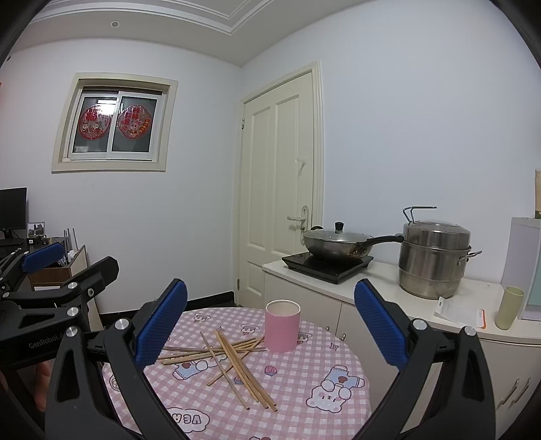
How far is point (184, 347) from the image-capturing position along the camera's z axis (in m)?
0.403

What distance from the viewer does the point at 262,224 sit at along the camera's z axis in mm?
1661

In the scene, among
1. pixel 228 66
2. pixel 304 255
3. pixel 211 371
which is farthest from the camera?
pixel 228 66

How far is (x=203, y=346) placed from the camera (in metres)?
0.419

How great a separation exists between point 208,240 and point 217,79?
1595 millimetres

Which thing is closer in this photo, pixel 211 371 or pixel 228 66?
pixel 211 371

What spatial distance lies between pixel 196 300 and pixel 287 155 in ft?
4.906

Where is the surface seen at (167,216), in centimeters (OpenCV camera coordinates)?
(-83.7, -3.4, 157.8)

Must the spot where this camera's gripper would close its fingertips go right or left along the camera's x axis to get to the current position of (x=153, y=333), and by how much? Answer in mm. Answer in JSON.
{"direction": "left", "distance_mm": 52}

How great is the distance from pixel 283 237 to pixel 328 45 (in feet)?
4.794

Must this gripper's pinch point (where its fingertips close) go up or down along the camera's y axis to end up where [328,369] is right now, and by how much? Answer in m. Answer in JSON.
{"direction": "down", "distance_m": 0.278}

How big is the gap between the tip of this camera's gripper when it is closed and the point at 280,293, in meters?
0.720

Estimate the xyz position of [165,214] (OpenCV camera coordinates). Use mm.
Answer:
(-850, -48, 1565)

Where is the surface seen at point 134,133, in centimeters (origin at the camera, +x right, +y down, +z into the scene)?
(-114.0, -73.5, 138.6)

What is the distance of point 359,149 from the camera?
39.63 inches

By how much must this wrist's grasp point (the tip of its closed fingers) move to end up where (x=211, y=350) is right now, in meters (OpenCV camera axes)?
(-0.132, 0.254, 0.262)

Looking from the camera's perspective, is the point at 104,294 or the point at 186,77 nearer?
the point at 104,294

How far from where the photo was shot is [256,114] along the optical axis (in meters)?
1.684

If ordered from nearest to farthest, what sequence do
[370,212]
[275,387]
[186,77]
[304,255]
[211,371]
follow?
[275,387] < [211,371] < [304,255] < [370,212] < [186,77]

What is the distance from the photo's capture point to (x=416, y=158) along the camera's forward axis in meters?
0.774

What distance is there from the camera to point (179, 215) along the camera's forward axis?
5.385 ft

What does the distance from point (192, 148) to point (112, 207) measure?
0.848 metres

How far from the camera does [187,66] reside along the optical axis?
1.474m

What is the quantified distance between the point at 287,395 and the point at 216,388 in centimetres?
13.3

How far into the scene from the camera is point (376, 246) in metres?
0.966

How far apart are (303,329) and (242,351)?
0.186 meters

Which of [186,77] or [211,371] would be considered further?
[186,77]
